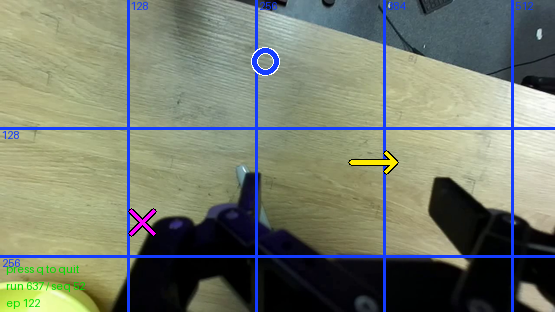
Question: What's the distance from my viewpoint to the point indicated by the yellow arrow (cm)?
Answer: 41.1

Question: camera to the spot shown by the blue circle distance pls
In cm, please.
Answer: 38.0

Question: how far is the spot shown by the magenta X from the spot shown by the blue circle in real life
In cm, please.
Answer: 24.7

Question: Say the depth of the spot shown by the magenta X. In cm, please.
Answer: 39.0

